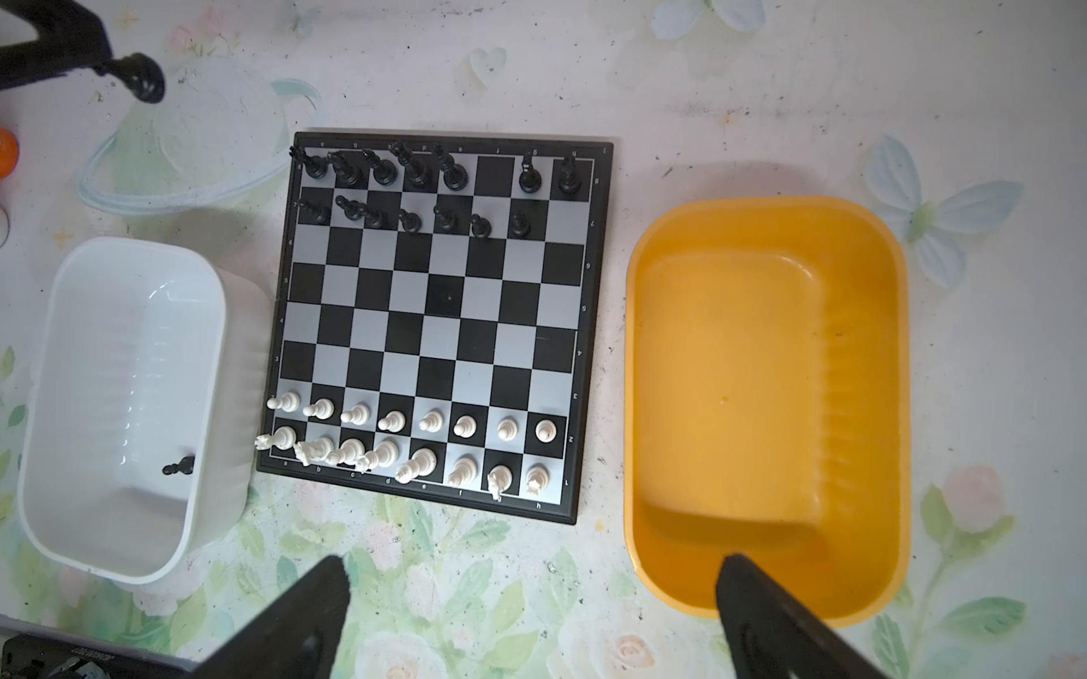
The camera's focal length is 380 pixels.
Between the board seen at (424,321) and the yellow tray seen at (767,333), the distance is 27.2 centimeters.
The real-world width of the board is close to 27.9 centimeters.
